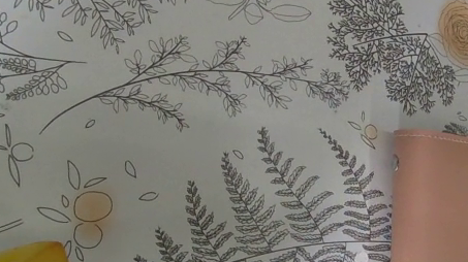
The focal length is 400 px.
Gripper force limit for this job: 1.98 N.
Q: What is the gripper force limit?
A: 1.98 N
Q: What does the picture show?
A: A pale surface printed with line drawings of leafy branches and ferns, with a pinkish stitched item at the right and something yellow at the bottom left.
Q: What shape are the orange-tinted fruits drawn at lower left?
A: Round
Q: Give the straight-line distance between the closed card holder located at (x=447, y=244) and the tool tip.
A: approximately 11.6 cm
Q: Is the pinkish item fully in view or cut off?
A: Cut off by the photo's edge
